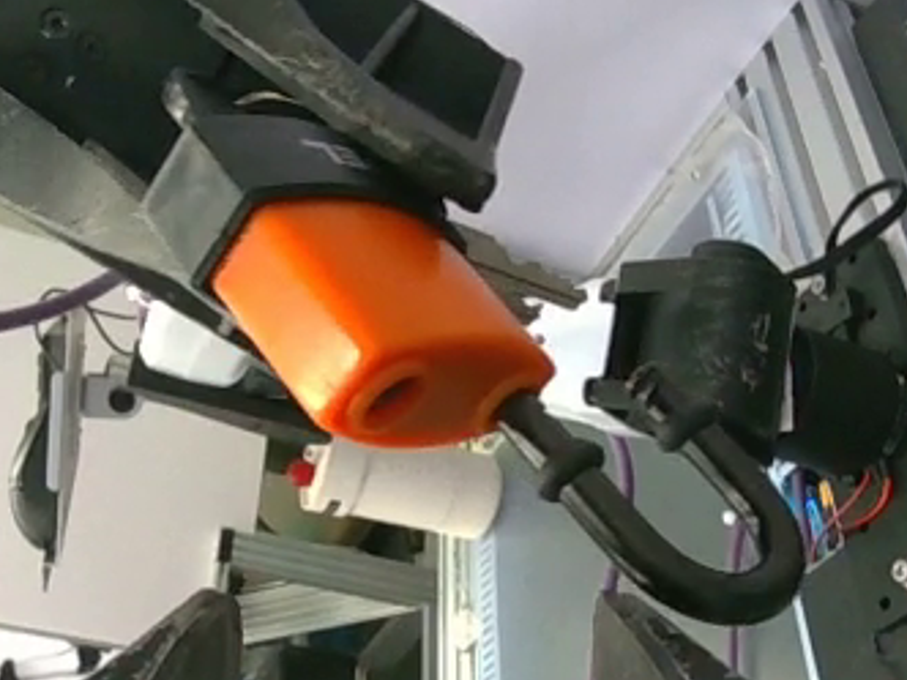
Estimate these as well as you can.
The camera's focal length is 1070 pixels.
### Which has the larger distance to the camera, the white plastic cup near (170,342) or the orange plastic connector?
the white plastic cup

